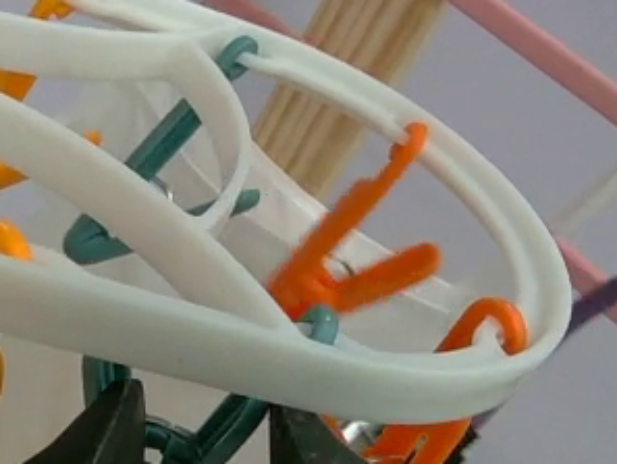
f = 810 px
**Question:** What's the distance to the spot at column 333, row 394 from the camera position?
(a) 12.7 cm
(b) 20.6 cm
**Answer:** a

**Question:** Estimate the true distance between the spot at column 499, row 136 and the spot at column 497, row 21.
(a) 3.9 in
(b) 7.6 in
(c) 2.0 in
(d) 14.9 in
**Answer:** d

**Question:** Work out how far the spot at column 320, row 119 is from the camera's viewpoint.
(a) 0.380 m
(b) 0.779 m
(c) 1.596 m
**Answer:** a

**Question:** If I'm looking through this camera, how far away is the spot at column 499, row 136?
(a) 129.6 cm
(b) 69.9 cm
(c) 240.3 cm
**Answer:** b

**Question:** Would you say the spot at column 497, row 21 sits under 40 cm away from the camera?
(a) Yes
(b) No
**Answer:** a

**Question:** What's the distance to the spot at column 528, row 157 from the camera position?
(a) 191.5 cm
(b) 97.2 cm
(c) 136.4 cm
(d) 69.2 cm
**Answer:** d

